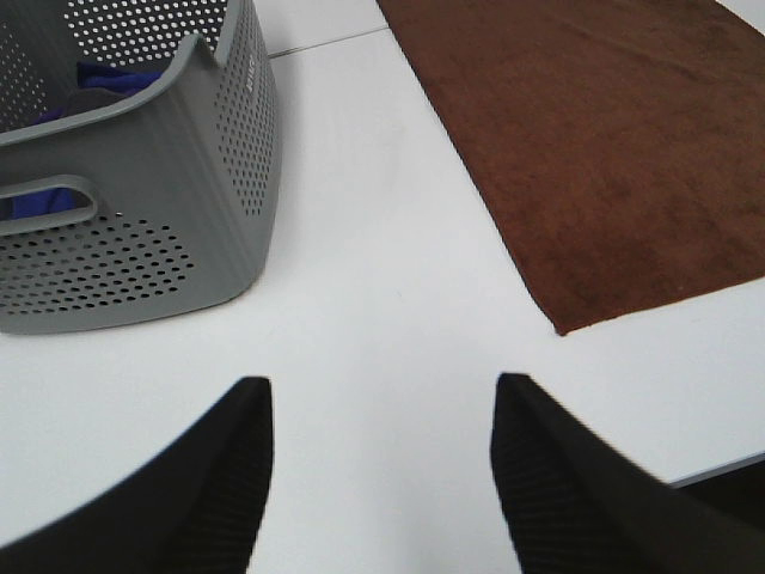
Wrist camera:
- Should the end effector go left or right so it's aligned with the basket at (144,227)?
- Left.
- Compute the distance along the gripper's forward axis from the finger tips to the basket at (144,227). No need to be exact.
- Roughly 0.26 m.
